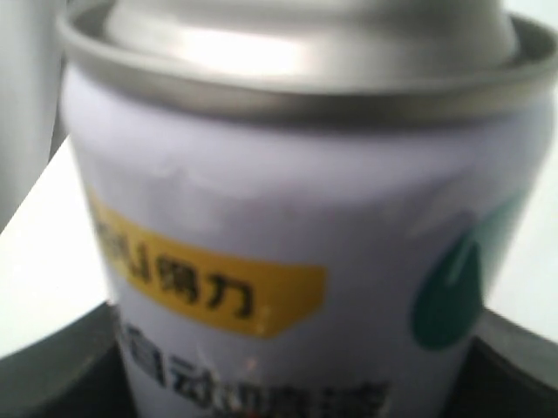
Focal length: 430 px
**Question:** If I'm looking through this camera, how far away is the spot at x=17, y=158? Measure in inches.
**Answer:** 27.4 inches

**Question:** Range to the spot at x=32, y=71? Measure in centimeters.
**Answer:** 64.9 centimeters

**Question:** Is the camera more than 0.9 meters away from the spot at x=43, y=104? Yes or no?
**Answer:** no

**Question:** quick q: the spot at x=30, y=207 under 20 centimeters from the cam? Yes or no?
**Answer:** no

